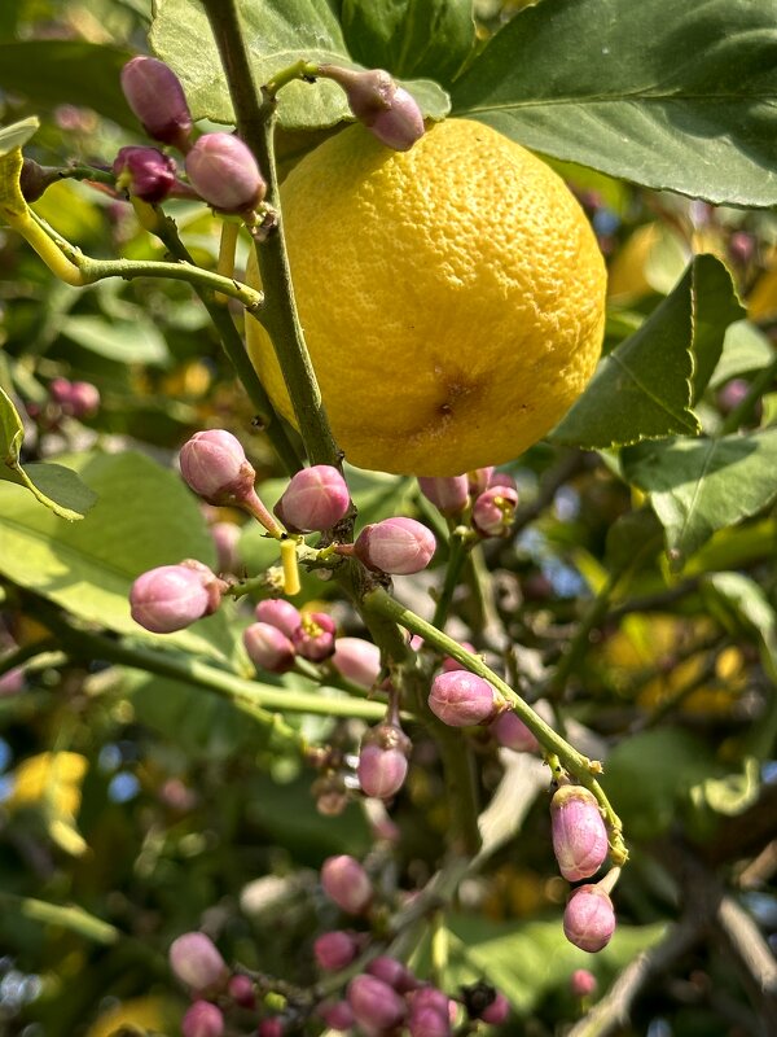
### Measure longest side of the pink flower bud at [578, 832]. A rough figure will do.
16mm

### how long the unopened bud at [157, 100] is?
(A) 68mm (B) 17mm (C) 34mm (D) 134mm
(B) 17mm

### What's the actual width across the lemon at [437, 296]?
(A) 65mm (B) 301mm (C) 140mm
(A) 65mm

